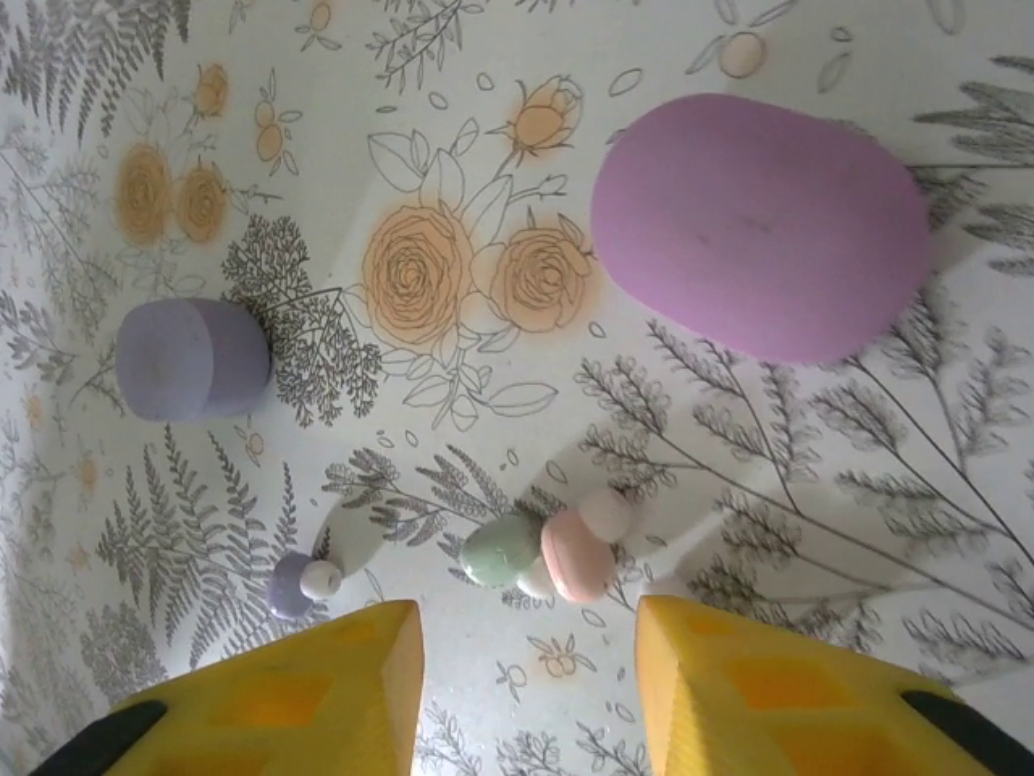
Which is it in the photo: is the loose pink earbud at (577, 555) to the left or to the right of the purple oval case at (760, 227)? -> left
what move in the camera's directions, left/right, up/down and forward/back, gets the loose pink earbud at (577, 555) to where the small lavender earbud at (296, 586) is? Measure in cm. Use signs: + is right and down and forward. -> [-8.3, 2.4, 5.3]
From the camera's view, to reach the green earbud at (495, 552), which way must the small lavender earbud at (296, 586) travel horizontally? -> right
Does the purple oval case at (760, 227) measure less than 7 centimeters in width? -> yes
